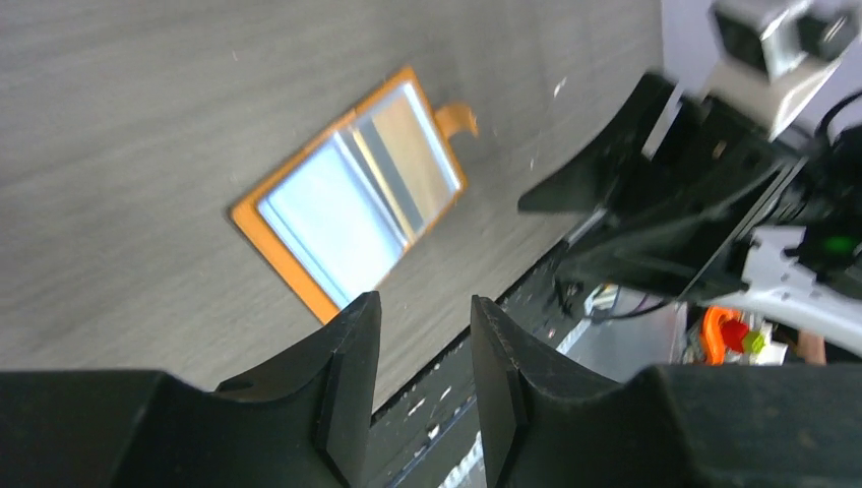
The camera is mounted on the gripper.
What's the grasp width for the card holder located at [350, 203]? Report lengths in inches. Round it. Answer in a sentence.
The real width of the card holder located at [350, 203] is roughly 4 in.
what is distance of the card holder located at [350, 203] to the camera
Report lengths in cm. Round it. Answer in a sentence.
Relative to the camera, the card holder located at [350, 203] sits at a depth of 28 cm.
